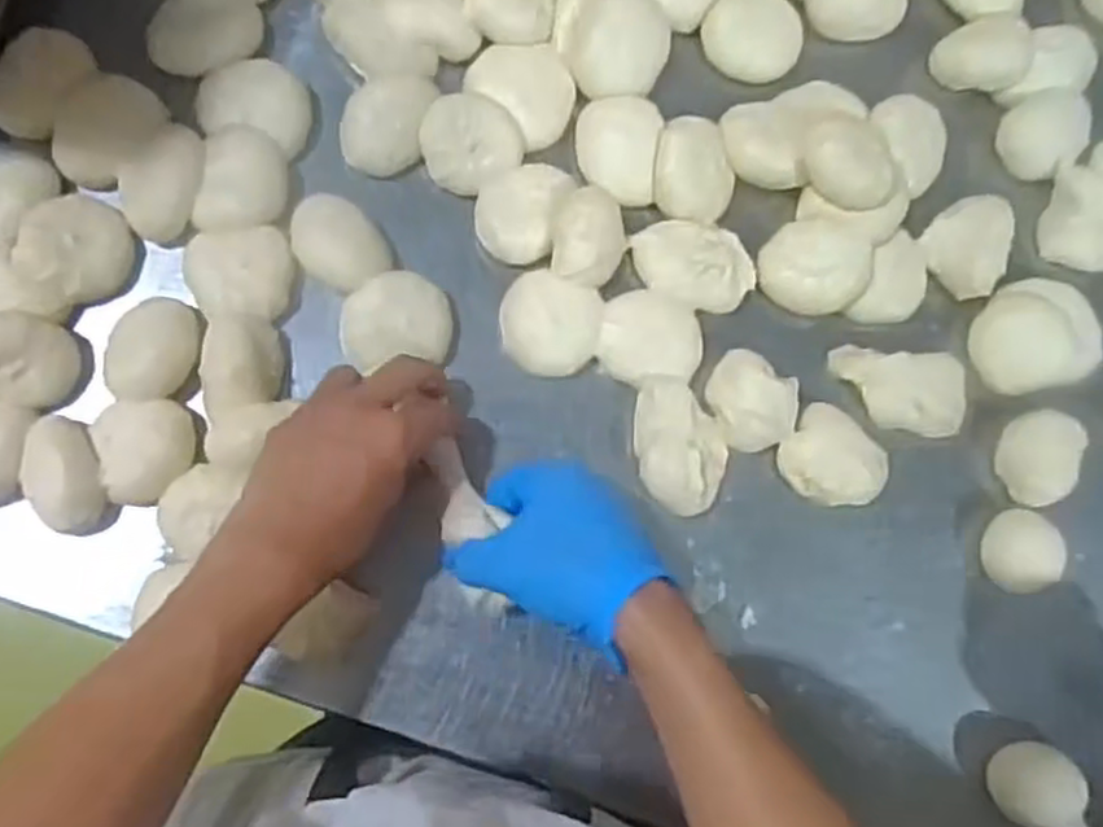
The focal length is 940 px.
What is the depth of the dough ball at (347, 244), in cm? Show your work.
Edges: (307, 196), (361, 287)
Physical span ~ 6.0 cm
Span in the image = sqrt((361 - 307)**2 + (287 - 196)**2) = 106 px
Distance from the camera = focal length * physical span / span in the image = 940 * 6.0 / 106 = 53.2 cm
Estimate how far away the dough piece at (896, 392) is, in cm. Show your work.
Edges: (827, 368), (965, 379)
Physical span ~ 8.4 cm
Span in the image = sqrt((965 - 827)**2 + (379 - 368)**2) = 138 px
Distance from the camera = focal length * physical span / span in the image = 940 * 8.4 / 138 = 57.2 cm
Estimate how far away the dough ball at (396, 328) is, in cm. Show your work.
Edges: (339, 321), (454, 321)
Physical span ~ 6.6 cm
Span in the image = 454 - 339 = 115 px
Distance from the camera = focal length * physical span / span in the image = 940 * 6.6 / 115 = 53.9 cm
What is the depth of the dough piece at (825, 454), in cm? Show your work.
Edges: (791, 433), (878, 496)
Physical span ~ 6.4 cm
Span in the image = sqrt((878 - 791)**2 + (496 - 433)**2) = 107 px
Distance from the camera = focal length * physical span / span in the image = 940 * 6.4 / 107 = 56.2 cm
